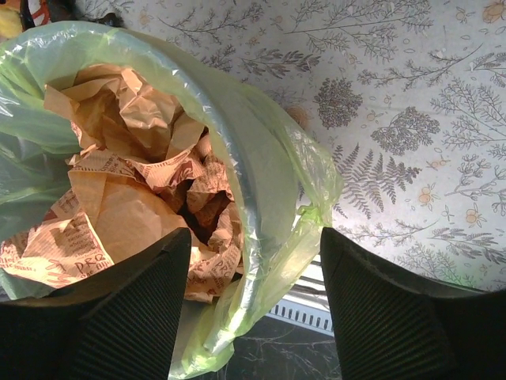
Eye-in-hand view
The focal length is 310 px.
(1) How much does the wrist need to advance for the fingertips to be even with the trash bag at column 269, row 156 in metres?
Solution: 0.074 m.
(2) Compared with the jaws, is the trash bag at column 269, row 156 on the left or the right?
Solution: Right!
